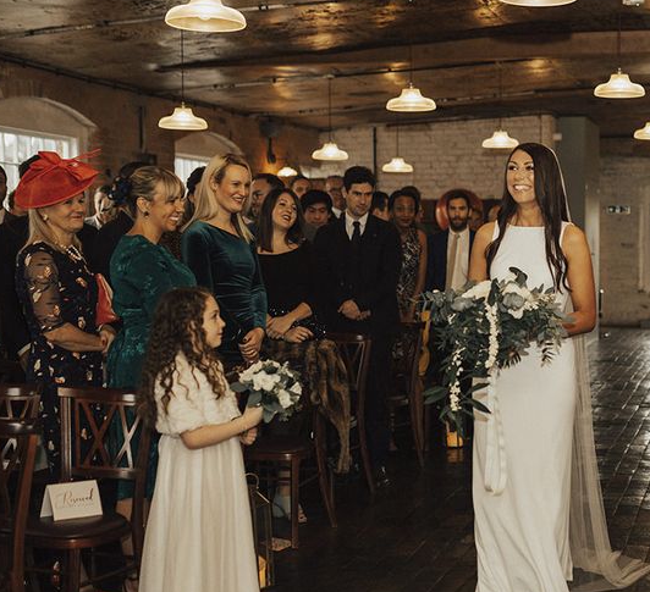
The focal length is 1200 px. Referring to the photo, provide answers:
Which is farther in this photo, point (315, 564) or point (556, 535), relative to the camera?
point (315, 564)

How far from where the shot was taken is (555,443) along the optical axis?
168 inches

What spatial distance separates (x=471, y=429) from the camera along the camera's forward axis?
882 centimetres

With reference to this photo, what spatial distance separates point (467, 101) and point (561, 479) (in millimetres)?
12120

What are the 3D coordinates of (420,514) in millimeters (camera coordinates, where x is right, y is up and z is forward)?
(514, -1172, 6404)

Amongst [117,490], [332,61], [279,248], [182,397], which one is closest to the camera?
[182,397]

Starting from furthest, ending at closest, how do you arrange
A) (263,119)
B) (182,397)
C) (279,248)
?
(263,119) → (279,248) → (182,397)

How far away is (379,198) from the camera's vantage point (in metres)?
8.65

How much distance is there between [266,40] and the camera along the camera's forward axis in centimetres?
1155

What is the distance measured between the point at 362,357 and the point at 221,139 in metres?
10.2

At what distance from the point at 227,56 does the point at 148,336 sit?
8.46m

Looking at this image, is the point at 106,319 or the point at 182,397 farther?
the point at 106,319

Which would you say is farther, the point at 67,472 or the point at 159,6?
the point at 159,6

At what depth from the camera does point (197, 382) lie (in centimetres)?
397

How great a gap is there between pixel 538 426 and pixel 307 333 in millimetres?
2202

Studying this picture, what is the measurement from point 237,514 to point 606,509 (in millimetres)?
3148

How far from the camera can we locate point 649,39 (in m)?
11.4

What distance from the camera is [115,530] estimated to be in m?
4.14

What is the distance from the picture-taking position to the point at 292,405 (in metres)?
4.05

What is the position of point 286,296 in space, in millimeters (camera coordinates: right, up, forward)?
(-207, 0, 6502)

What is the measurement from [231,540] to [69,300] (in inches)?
51.5

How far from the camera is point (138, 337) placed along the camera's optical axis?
4.73 meters

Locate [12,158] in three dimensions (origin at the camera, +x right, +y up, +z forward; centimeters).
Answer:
(-320, 141, 1245)
